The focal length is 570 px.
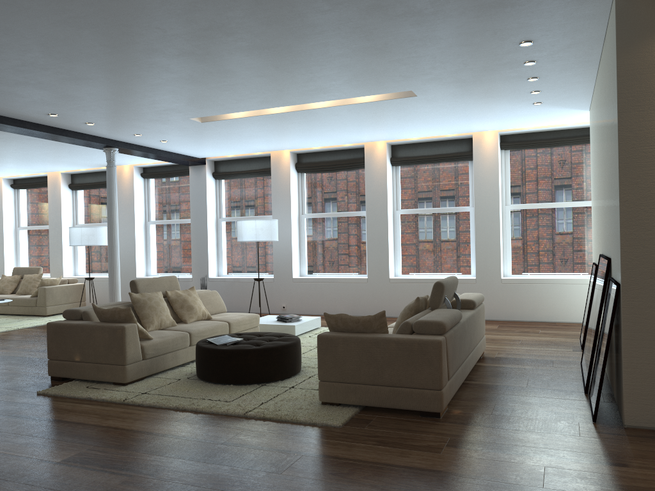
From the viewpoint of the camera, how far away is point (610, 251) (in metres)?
4.71

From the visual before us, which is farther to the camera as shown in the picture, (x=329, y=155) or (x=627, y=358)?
(x=329, y=155)

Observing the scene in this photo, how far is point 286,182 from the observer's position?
411 inches

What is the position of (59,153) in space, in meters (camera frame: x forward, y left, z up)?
(9.96, 4.70, 1.62)

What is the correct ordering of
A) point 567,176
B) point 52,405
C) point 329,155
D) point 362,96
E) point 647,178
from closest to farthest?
point 647,178 → point 52,405 → point 362,96 → point 567,176 → point 329,155

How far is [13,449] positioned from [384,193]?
23.2 ft

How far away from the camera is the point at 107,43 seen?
4642 millimetres

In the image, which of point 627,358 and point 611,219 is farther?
point 611,219

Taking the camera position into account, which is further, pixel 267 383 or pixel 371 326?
pixel 267 383

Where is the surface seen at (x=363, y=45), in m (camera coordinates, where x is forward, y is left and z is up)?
(4.85, -0.30, 1.71)

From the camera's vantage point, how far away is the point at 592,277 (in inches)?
268

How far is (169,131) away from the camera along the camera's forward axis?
8291mm

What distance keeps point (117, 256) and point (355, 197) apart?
4.21 metres

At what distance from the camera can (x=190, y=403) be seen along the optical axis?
4.68 meters

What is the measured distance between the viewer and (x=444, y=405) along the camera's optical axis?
424 cm

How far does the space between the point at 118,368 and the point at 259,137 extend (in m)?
4.71

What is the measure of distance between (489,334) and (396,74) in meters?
3.94

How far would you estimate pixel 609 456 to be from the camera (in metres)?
3.40

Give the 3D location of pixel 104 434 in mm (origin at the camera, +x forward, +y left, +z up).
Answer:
(4021, 1580, -1340)

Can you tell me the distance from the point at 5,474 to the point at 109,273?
592 centimetres

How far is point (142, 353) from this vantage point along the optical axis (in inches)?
218

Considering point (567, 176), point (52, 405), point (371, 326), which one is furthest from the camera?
point (567, 176)

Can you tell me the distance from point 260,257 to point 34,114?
16.4 feet
